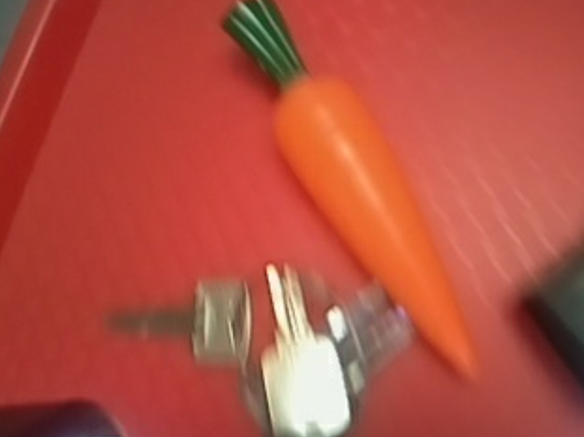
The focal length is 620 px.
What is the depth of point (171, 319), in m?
0.198
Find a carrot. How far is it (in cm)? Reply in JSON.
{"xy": [365, 194], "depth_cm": 18.6}
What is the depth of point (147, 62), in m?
0.215
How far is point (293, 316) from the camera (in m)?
0.194
